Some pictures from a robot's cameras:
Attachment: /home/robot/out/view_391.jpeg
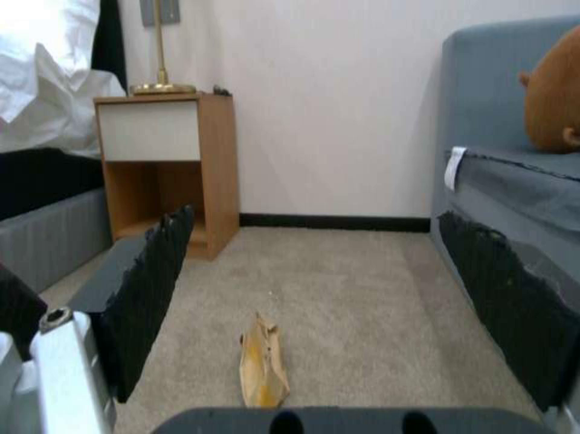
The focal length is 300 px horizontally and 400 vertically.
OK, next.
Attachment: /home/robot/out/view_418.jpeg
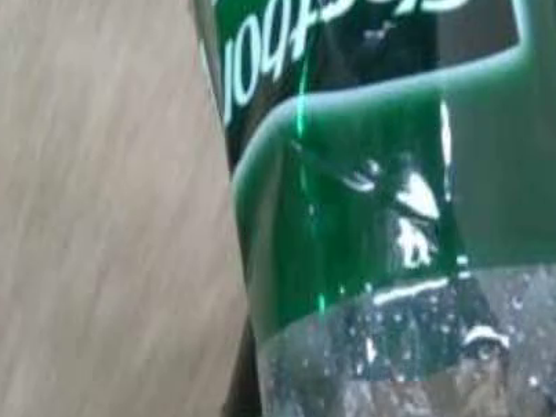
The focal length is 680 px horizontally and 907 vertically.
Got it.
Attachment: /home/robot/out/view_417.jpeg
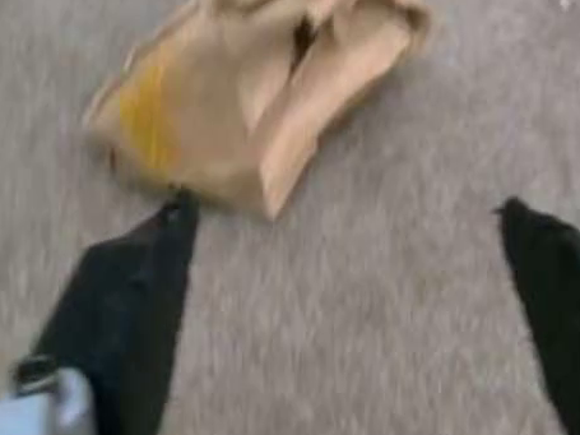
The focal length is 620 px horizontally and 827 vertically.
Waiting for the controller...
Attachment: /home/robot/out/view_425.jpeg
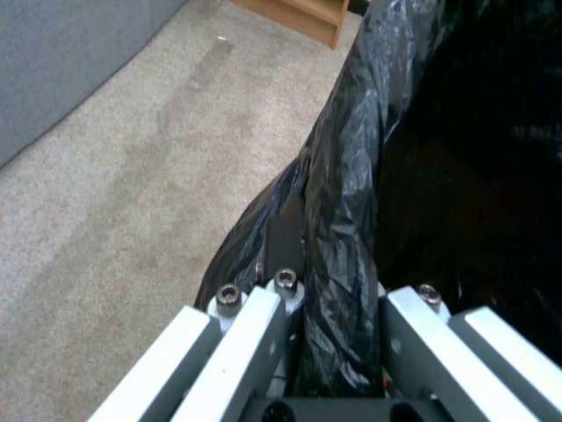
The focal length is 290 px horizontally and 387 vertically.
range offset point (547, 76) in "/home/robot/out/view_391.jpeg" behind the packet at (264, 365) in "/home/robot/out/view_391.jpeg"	12.5cm
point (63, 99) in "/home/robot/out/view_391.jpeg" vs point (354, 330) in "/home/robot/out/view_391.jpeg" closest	point (354, 330) in "/home/robot/out/view_391.jpeg"
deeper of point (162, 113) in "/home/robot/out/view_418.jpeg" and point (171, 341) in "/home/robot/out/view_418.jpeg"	point (162, 113) in "/home/robot/out/view_418.jpeg"
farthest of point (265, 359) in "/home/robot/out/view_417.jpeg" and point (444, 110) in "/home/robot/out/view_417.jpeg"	point (444, 110) in "/home/robot/out/view_417.jpeg"
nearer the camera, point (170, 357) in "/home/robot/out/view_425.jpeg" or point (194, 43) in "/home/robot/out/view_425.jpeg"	point (170, 357) in "/home/robot/out/view_425.jpeg"
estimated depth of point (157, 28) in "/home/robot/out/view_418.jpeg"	22.3cm
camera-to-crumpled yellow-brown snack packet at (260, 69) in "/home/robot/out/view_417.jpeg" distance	28.9cm
